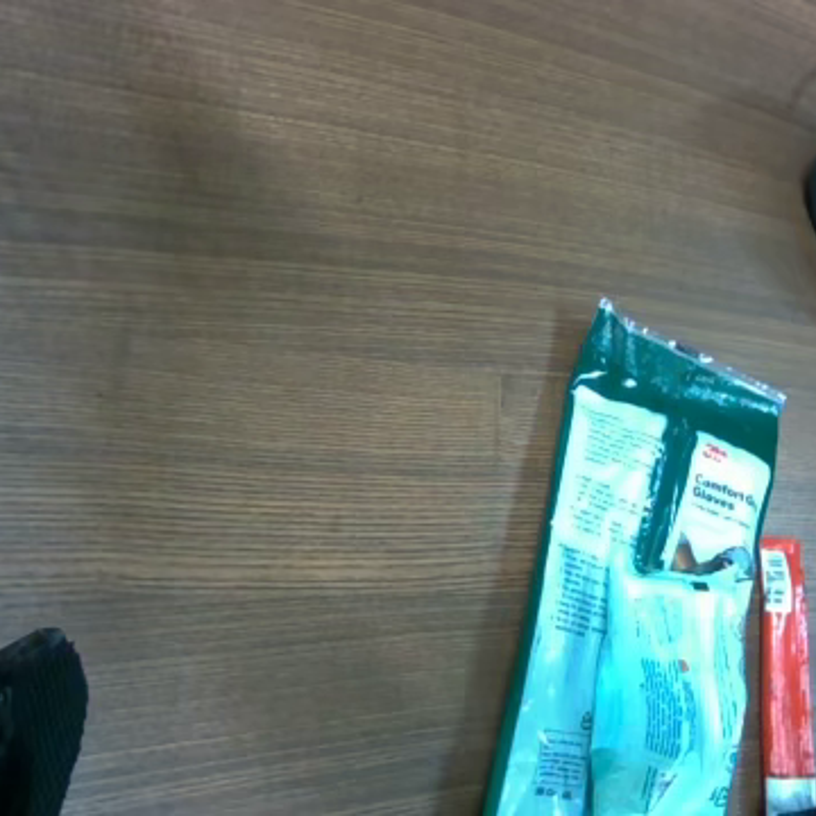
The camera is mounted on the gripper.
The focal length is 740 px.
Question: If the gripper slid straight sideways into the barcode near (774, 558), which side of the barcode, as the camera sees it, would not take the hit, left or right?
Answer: right

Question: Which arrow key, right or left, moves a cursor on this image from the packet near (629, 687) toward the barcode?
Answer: right

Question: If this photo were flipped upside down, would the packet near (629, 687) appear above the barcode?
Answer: yes

